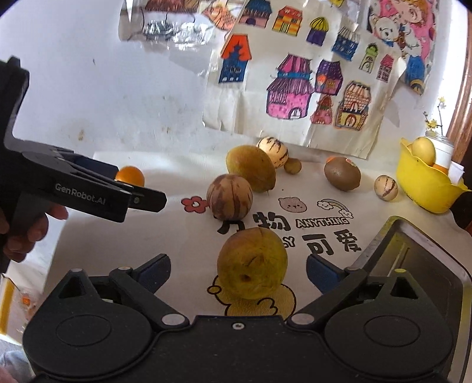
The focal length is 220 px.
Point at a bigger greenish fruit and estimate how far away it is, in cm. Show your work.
Pixel: (250, 168)
Endpoints: (229, 150), (275, 183)
Apparent size = √((275 − 229)² + (183 − 150)²) = 57 px
Real size ≈ 7.2 cm
Distance from the camera = focal length × real size ÷ apparent size = 220 × 7.2 ÷ 57 = 27.8 cm
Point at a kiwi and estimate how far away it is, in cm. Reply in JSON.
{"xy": [342, 173], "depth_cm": 31.8}
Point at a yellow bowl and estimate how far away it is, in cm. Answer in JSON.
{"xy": [424, 188], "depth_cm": 32.1}
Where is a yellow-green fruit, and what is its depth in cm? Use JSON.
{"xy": [252, 263], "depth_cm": 13.4}
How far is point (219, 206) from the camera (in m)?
0.214
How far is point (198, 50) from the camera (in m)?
0.250
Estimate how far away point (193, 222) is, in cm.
22.1
